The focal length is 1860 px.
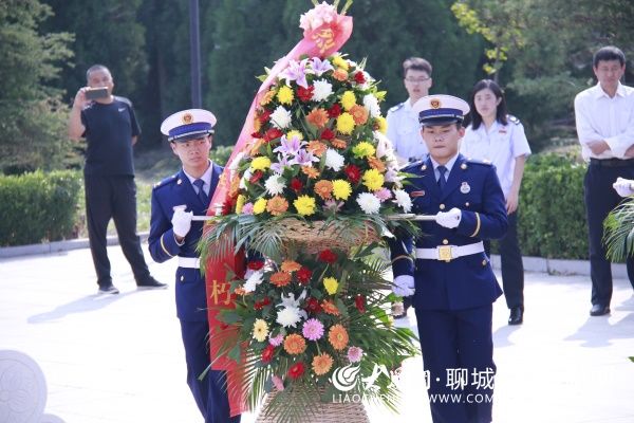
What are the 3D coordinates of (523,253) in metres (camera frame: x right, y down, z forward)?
(2.16, 0.44, 19.45)

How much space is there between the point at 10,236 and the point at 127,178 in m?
5.22

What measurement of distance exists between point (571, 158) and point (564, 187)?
418cm

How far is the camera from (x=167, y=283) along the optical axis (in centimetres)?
1872

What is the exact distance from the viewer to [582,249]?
18.1 metres

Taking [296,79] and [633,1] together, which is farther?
[633,1]

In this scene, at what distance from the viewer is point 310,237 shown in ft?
26.3

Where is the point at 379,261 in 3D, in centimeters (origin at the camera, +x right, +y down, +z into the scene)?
(29, 23, 858)

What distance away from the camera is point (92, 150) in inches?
706

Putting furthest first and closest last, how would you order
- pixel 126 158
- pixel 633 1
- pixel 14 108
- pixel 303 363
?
pixel 14 108 > pixel 633 1 > pixel 126 158 > pixel 303 363

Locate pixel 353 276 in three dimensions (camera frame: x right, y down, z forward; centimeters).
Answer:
(17, 30, 844)

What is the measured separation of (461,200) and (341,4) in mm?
20759

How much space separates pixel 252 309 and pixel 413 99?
624cm

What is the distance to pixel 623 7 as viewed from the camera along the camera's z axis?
71.2 feet

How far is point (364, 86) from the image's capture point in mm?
8572

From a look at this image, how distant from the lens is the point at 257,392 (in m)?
8.37

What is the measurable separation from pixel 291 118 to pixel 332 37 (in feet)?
1.50

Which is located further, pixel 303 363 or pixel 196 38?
pixel 196 38

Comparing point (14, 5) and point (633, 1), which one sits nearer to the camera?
point (633, 1)

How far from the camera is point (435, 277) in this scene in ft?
28.9

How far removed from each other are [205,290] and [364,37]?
2649 cm

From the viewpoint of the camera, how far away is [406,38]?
3446 centimetres

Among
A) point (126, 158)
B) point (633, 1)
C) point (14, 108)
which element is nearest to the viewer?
point (126, 158)
